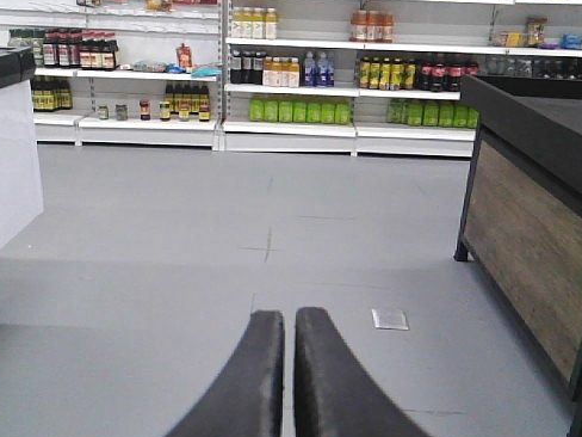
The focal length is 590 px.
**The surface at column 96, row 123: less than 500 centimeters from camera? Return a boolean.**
True

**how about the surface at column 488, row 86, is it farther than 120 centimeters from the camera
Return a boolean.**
True

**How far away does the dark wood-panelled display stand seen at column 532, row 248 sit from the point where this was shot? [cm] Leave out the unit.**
175

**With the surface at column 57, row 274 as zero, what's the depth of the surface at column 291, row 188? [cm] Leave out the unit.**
108

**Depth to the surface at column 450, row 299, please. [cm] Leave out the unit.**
218

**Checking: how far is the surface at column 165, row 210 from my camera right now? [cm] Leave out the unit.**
288

